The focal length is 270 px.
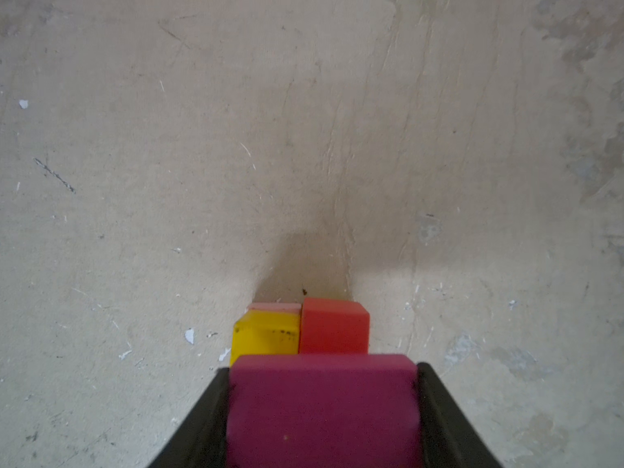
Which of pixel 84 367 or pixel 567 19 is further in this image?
pixel 567 19

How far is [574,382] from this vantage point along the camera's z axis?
0.163m

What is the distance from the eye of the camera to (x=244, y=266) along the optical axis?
164 mm

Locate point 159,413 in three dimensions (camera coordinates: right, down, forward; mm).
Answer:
(-85, 94, 158)

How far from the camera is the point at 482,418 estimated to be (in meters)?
0.161

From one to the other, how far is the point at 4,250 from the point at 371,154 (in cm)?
22.1

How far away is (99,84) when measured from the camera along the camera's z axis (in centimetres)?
16.9

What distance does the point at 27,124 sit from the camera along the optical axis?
16.7 cm

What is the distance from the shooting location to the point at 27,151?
166 millimetres

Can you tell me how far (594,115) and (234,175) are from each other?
0.770 feet

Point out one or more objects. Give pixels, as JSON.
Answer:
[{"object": "magenta block", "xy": [324, 412]}]

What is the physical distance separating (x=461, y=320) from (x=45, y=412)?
0.791 ft

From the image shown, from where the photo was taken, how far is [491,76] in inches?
6.88

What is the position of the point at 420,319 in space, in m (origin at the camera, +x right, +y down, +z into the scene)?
(0.064, 0.047, 0.164)

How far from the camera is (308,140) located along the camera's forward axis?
17.0 centimetres

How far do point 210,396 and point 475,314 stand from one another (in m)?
0.152
